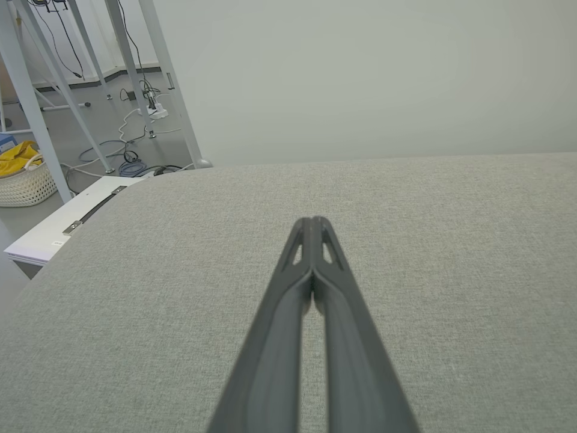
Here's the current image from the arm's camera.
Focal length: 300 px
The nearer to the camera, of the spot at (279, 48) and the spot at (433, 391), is the spot at (433, 391).
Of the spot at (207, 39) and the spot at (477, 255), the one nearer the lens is the spot at (477, 255).
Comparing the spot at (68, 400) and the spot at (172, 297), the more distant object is the spot at (172, 297).
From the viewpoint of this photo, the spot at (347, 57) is 54.7 centimeters away.
